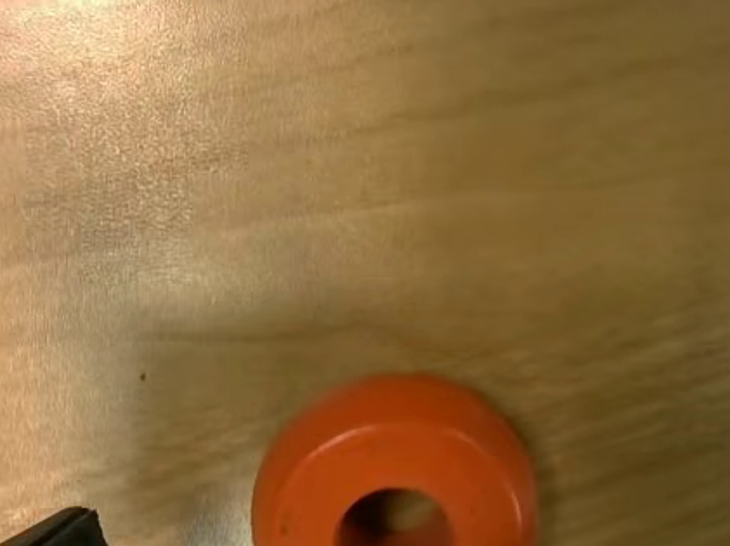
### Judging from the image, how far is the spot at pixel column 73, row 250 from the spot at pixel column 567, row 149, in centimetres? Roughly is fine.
8 cm

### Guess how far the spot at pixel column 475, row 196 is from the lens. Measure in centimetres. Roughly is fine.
11 cm

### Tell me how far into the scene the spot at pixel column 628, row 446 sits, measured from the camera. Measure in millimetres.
113 mm

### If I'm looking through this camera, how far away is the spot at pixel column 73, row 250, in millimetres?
109 mm

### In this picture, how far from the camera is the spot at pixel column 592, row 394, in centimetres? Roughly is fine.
11 cm

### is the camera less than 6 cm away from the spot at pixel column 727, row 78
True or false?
False

